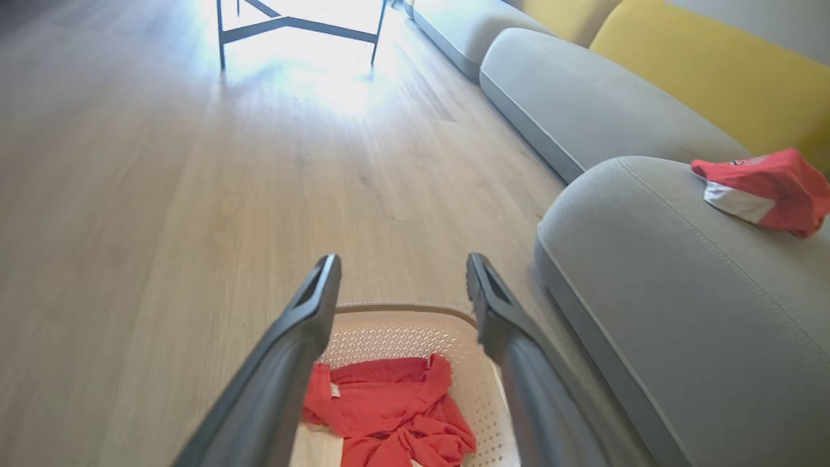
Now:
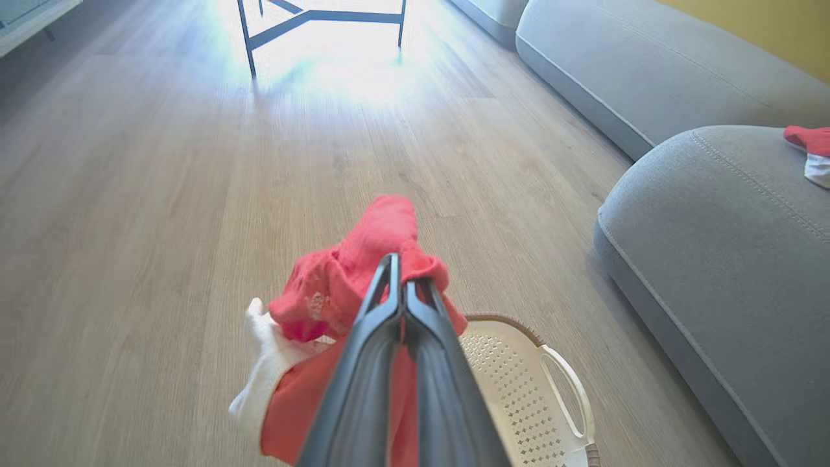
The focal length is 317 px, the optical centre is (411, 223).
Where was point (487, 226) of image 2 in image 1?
[439, 232]
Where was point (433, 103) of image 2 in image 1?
[399, 119]
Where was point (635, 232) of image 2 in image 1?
[567, 243]
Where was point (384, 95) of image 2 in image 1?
[353, 105]
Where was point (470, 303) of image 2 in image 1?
[416, 298]
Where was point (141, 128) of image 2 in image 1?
[95, 101]
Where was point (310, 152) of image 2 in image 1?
[274, 146]
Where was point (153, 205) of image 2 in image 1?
[98, 177]
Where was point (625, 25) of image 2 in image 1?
[573, 72]
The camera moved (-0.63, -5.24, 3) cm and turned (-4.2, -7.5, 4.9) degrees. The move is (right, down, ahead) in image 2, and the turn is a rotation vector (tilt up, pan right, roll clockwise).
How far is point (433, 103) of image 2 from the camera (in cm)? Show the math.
Same point in image 1: (399, 119)
Lens distortion: small
With the camera's turn undone = (399, 119) rotated by (4.2, 7.5, -4.9) degrees = (431, 92)
Disparity in y = 92 - 103 = -11 px
Pixels from centre = 92 - 223 = -131 px
Depth = (focal length * move down - pixels from centre * move ahead) / disparity = (317 * (-5.24) - (-131) * 3) / (-11) = (-1661.08 - (-393)) / (-11) = -1268.08 / (-11) = 115.3 cm
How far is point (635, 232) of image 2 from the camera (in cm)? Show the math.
Same point in image 1: (567, 243)
Lens distortion: small
With the camera's turn undone = (567, 243) rotated by (4.2, 7.5, -4.9) degrees = (623, 204)
Disparity in y = 204 - 232 = -28 px
Pixels from centre = 204 - 223 = -19 px
Depth = (focal length * move down - pixels from centre * move ahead) / disparity = (317 * (-5.24) - (-19) * 3) / (-28) = (-1661.08 - (-57)) / (-28) = -1604.08 / (-28) = 57.3 cm
